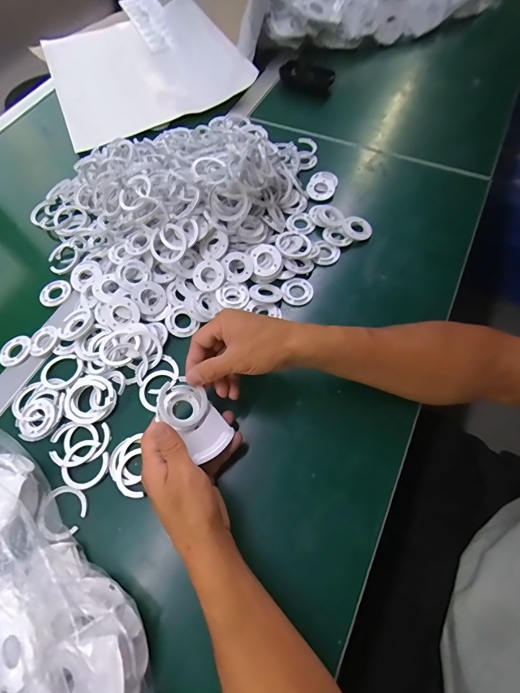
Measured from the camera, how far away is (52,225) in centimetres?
54.5

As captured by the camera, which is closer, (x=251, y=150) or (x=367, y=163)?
(x=251, y=150)

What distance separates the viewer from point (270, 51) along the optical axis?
74.3 cm

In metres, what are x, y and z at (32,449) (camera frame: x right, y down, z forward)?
(-0.258, 0.116, 0.390)

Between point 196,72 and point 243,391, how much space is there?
0.745m

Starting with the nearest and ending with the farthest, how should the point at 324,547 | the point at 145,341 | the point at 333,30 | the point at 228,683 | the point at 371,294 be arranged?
1. the point at 228,683
2. the point at 324,547
3. the point at 145,341
4. the point at 371,294
5. the point at 333,30

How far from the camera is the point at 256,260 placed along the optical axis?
1.580 feet

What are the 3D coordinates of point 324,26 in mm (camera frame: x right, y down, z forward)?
(132, -659, 708)

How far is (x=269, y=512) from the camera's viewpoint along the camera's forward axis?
353 mm

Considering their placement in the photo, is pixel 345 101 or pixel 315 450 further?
pixel 345 101

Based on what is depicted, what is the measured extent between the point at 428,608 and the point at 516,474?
21.7 centimetres

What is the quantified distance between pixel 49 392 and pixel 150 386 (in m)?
0.121

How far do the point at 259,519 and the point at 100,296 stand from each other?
0.333m

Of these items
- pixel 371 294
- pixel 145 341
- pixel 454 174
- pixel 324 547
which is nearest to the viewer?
pixel 324 547

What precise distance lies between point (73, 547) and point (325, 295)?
0.406 m

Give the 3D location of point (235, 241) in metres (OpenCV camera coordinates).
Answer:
(-0.034, -0.149, 0.490)

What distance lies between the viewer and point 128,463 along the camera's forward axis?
1.258 ft

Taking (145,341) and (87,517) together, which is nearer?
(87,517)

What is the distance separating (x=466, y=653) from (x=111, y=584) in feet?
1.089

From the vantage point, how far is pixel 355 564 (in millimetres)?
328

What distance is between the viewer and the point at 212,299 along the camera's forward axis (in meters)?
0.467

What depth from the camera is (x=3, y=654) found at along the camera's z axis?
0.941 ft

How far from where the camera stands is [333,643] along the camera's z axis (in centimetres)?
30.9
